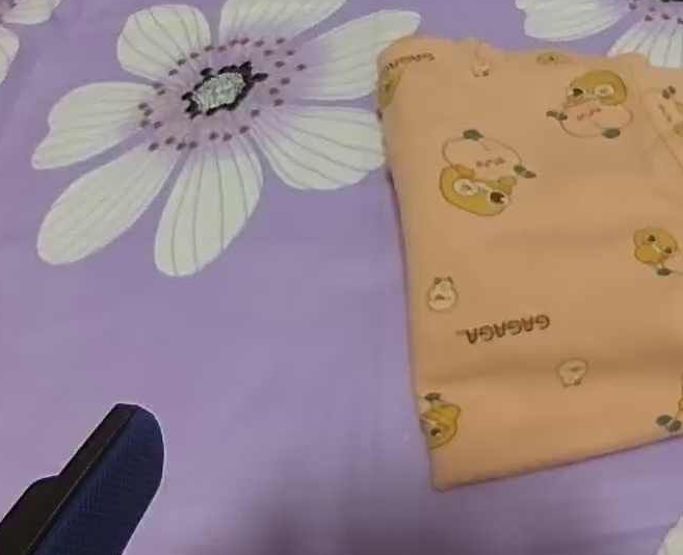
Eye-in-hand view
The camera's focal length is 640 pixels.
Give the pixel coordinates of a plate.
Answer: Not in this picture.
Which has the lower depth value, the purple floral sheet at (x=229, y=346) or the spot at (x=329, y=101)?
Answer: The purple floral sheet at (x=229, y=346).
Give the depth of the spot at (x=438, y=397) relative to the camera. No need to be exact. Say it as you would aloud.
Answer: Twenty-six centimetres.
